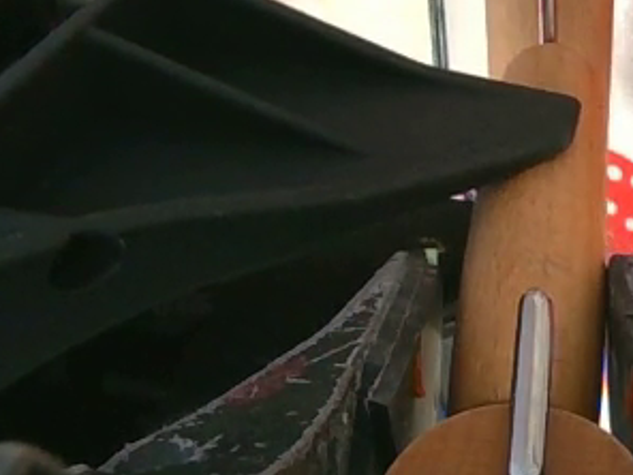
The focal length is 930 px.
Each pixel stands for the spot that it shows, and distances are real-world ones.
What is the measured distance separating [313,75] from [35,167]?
0.151 ft

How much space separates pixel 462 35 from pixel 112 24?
0.184 metres

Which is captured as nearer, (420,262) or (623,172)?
(420,262)

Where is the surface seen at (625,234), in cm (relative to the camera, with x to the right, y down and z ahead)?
(9.7, 0.0, 28.3)

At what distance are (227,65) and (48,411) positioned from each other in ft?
0.201

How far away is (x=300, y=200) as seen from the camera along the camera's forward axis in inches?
5.42

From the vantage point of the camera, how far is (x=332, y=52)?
0.531 feet

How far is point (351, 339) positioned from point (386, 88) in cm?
6.2

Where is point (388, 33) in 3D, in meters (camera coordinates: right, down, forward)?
(0.028, -0.081, 0.367)

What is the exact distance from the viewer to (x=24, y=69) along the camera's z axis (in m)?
0.144

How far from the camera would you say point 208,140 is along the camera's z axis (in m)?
0.151

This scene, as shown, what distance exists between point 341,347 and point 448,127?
0.059 m

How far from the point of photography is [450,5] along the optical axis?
0.318m

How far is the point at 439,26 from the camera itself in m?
0.329

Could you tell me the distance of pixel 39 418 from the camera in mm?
158

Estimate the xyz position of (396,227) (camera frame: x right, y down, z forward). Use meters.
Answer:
(0.015, -0.002, 0.173)

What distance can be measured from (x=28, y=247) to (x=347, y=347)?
0.043 m

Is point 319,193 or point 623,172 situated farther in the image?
point 623,172

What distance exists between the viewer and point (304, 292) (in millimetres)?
172

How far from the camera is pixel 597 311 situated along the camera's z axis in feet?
0.462
